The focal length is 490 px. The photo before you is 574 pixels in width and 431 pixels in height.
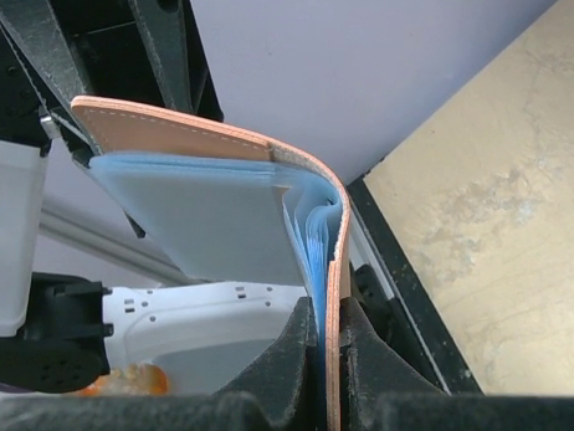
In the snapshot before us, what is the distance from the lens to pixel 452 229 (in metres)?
0.598

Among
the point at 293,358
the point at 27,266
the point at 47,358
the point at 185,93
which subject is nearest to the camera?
the point at 293,358

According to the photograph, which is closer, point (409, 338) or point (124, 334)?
point (124, 334)

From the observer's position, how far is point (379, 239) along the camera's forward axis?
26.88 inches

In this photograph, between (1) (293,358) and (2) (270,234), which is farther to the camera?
(2) (270,234)

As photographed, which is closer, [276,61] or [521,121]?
[521,121]

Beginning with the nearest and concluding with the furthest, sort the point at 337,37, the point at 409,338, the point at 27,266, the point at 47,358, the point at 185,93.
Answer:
the point at 185,93, the point at 27,266, the point at 47,358, the point at 409,338, the point at 337,37

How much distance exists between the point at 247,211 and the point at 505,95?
1.924ft

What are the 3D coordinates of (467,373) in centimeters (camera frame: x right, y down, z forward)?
(19.6, 17.1, 50.2)

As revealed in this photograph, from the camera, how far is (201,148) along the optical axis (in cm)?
13.9

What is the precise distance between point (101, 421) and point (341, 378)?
65 millimetres

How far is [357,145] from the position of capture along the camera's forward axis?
76.5 cm

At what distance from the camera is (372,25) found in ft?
2.113

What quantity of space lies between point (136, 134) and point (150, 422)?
0.397ft

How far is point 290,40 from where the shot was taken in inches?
25.17

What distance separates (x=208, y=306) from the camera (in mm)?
472

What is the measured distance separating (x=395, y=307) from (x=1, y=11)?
1.721 ft

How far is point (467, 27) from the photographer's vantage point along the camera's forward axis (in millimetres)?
665

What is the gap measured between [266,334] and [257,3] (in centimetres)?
38.9

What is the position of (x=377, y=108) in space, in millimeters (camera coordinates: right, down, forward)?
(134, -158, 727)

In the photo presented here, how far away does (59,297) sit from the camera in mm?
441

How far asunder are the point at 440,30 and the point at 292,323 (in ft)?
2.117

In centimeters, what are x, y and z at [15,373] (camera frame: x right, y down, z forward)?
(-22.2, 13.0, 41.0)
